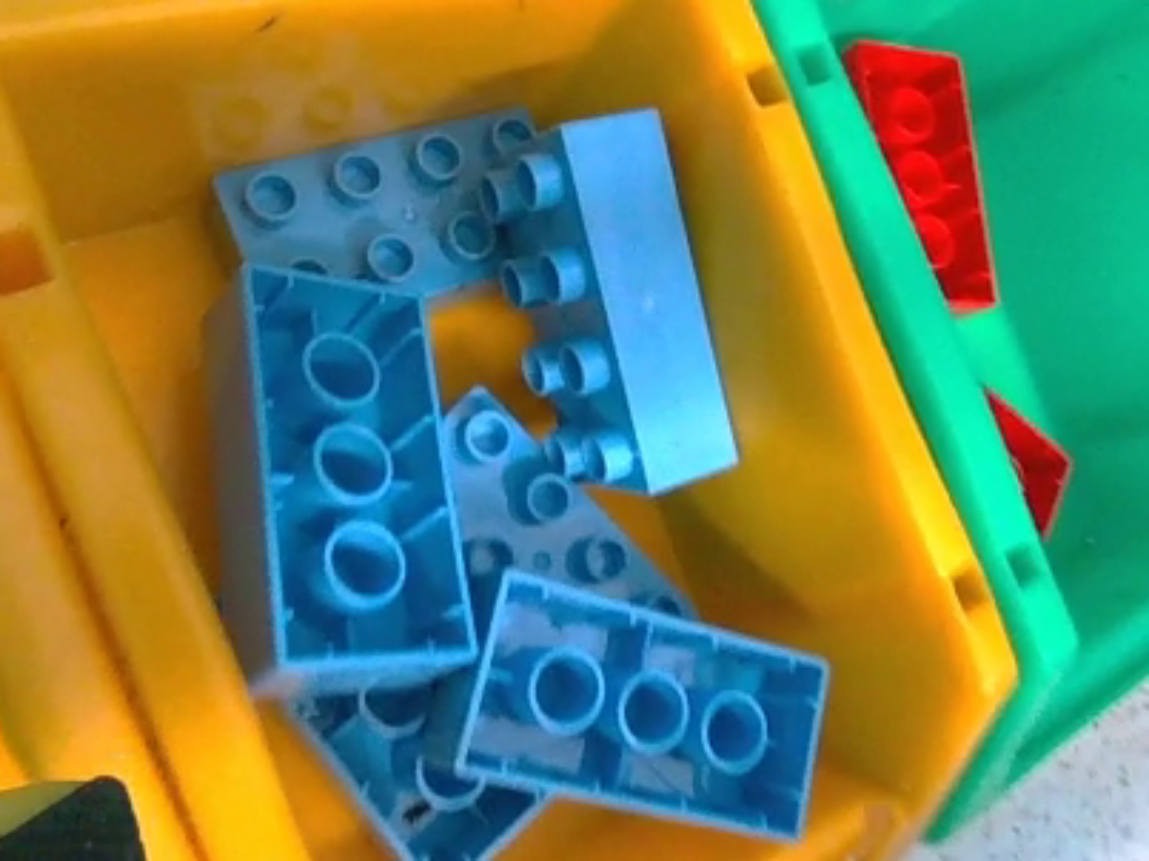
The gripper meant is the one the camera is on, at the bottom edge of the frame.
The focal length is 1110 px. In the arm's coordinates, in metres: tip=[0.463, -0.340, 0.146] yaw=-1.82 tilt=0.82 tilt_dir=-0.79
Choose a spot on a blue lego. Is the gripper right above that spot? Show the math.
Blue lego: pixel (346, 594)
Spot straight below the gripper: (362, 757)
Offset right in the picture ≈ -0.011 m
Offset up in the picture ≈ 0.025 m
Picture right, in the arm's axes = (cos(yaw), sin(yaw)) = (cos(-1.82), sin(-1.82)) = (-0.247, -0.969)
Picture up, in the arm's axes = (-sin(yaw), cos(yaw)) = (0.969, -0.247)
Move = offset right · picture right + offset up · picture up = -0.011 · (-0.247, -0.969) + 0.025 · (0.969, -0.247) = (0.027, 0.004) m
New position = tip + move = (0.463, -0.340) + (0.027, 0.004) = (0.490, -0.336) m
Distance to move = √(0.027² + 0.004²) = 0.027 m
Lined up (within 0.02 m)? 0.027 ≥ 0.02, so no
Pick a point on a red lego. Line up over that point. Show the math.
Red lego: pixel (910, 89)
Spot straight below the gripper: (362, 757)
Offset right in the picture ≈ 0.120 m
Offset up in the picture ≈ 0.151 m
Picture right, in the arm's axes = (cos(yaw), sin(yaw)) = (cos(-1.82), sin(-1.82)) = (-0.247, -0.969)
Picture up, in the arm's axes = (-sin(yaw), cos(yaw)) = (0.969, -0.247)
Move = offset right · picture right + offset up · picture up = 0.120 · (-0.247, -0.969) + 0.151 · (0.969, -0.247) = (0.117, -0.154) m
New position = tip + move = (0.463, -0.340) + (0.117, -0.154) = (0.580, -0.494) m
Distance to move = √(0.117² + (-0.154)²) = 0.193 m
Already lined up (within 0.02 m)? 0.193 ≥ 0.02, so no
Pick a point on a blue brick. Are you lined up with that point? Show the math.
Blue brick: pixel (605, 702)
Spot straight below the gripper: (362, 757)
Offset right in the picture ≈ 0.034 m
Offset up in the picture ≈ 0.010 m
Picture right, in the arm's axes = (cos(yaw), sin(yaw)) = (cos(-1.82), sin(-1.82)) = (-0.247, -0.969)
Picture up, in the arm's axes = (-sin(yaw), cos(yaw)) = (0.969, -0.247)
Move = offset right · picture right + offset up · picture up = 0.034 · (-0.247, -0.969) + 0.010 · (0.969, -0.247) = (0.001, -0.035) m
New position = tip + move = (0.463, -0.340) + (0.001, -0.035) = (0.464, -0.375) m
Distance to move = √(0.001² + (-0.035)²) = 0.035 m
Lined up (within 0.02 m)? 0.035 ≥ 0.02, so no
